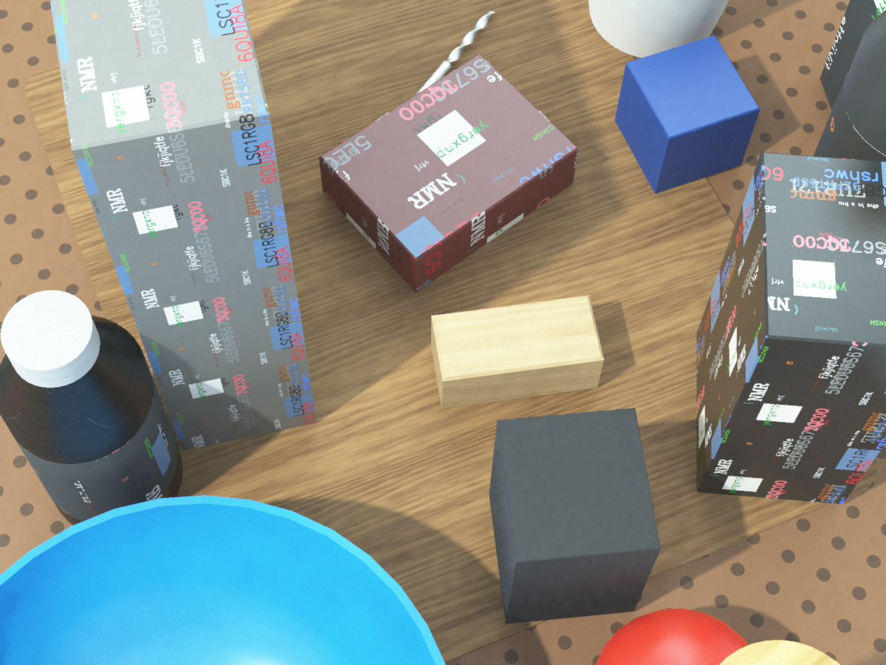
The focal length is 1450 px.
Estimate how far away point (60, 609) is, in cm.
52.7
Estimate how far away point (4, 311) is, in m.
0.627
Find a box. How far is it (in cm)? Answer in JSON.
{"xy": [447, 171], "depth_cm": 62.8}
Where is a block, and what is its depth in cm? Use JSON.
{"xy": [516, 352], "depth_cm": 58.7}
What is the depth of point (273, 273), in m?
0.490
